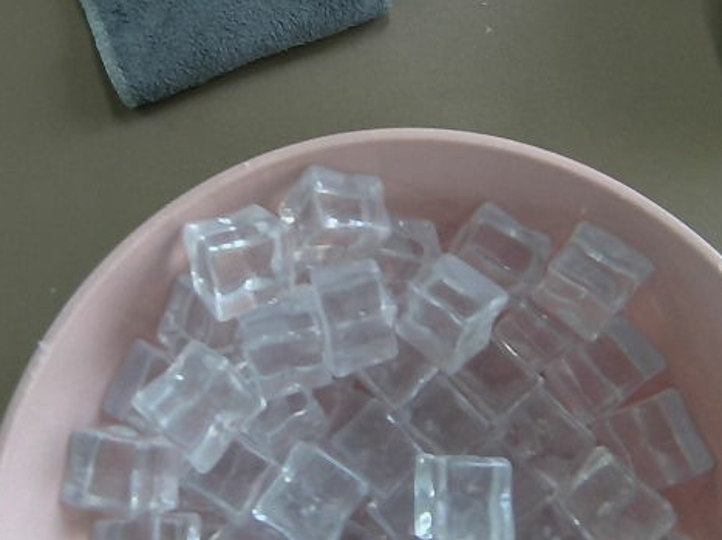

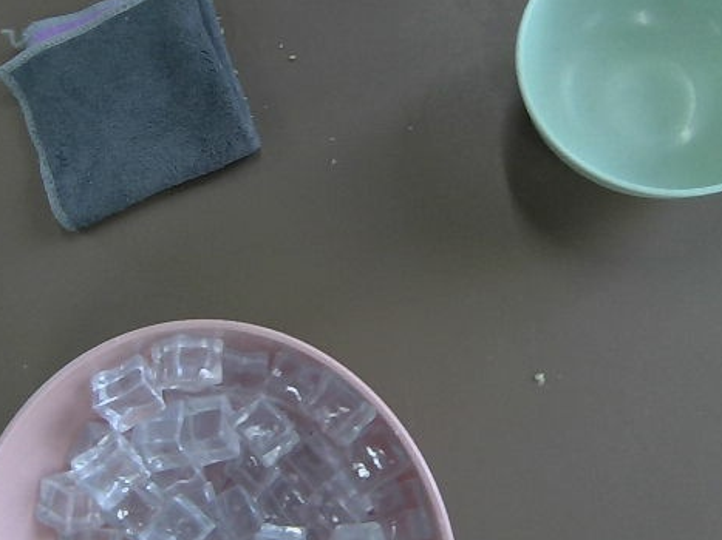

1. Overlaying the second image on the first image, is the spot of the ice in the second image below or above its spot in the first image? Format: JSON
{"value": "below"}
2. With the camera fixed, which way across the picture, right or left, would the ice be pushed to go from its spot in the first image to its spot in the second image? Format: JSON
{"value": "left"}
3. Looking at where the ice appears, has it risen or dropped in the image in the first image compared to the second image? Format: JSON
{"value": "risen"}
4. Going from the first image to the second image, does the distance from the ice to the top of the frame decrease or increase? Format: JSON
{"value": "increase"}
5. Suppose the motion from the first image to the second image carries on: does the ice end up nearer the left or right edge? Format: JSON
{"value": "left"}
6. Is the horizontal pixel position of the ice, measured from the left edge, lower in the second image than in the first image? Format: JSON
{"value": "yes"}
